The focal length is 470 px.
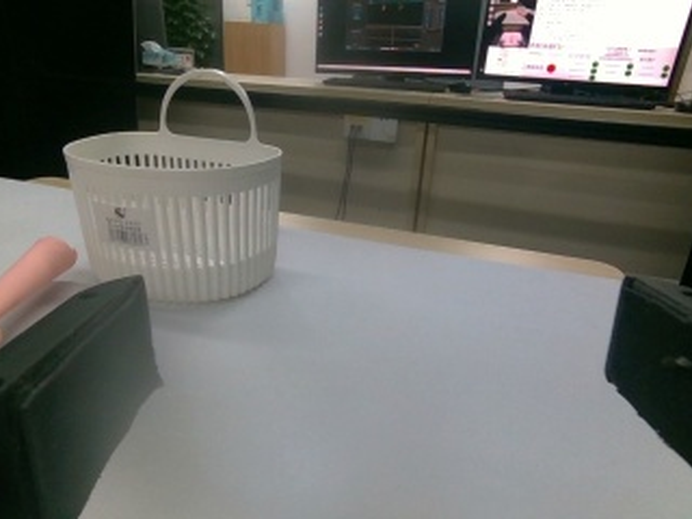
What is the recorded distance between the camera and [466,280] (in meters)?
0.389

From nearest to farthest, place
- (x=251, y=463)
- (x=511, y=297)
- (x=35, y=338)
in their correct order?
(x=35, y=338) < (x=251, y=463) < (x=511, y=297)

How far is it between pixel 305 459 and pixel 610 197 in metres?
1.410

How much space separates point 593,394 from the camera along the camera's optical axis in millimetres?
263

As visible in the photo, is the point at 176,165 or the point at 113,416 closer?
the point at 113,416

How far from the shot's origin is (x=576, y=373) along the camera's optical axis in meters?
0.280

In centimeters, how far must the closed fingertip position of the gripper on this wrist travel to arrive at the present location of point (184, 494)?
14.3

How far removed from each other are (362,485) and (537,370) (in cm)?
13.7

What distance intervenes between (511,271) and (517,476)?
22.4 cm

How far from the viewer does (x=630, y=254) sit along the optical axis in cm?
139.8

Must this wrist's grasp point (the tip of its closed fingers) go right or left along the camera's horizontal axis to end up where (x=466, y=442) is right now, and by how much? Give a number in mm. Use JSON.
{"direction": "right", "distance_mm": 51}

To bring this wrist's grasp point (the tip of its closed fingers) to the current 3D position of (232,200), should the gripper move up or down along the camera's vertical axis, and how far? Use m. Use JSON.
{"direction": "up", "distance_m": 0.046}

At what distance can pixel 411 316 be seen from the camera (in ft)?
1.093

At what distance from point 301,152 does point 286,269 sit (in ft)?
4.130

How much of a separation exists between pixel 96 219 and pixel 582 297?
1.194ft

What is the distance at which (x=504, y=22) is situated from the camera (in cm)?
158.5

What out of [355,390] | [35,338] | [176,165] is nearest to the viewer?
[35,338]

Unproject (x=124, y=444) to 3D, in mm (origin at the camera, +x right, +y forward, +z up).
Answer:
(-103, 216, -86)

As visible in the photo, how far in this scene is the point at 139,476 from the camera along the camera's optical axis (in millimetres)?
200

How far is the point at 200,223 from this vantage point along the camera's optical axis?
0.306 meters

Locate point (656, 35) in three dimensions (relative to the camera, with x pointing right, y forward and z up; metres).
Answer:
(0.963, 1.465, 0.695)

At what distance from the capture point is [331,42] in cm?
179.9

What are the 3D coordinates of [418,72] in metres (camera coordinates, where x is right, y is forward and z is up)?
(0.268, 1.742, 0.694)

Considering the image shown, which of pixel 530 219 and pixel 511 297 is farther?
pixel 530 219

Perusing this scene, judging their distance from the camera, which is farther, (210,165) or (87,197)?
(210,165)

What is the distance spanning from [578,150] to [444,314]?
1.214m

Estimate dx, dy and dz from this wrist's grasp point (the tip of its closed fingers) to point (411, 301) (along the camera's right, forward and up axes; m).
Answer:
(0.043, 0.240, -0.025)
